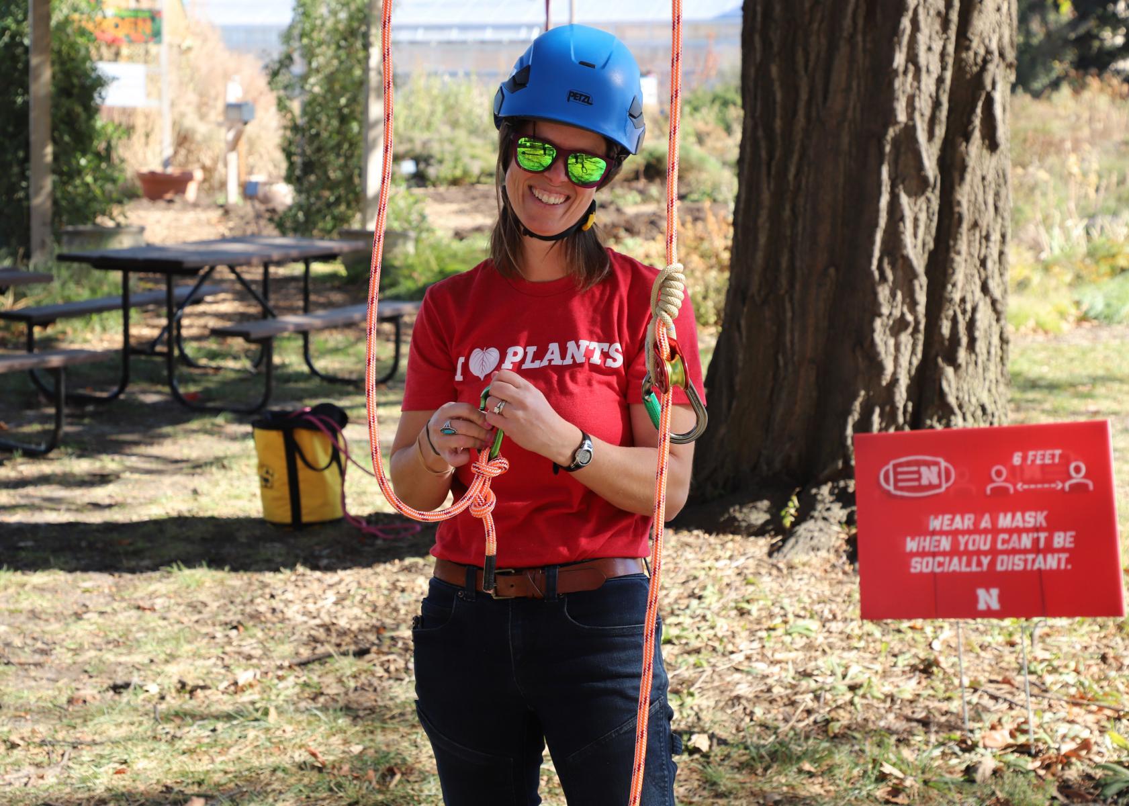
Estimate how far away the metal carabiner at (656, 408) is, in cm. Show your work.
Endpoints: (685, 378), (685, 444)
Physical size ≈ 9.8 cm
Apparent size = 444 - 378 = 66 px
Focal length ≈ 1220 px
Depth = focal length · physical size / apparent size = 1220 · 9.8 / 66 = 181.2 cm
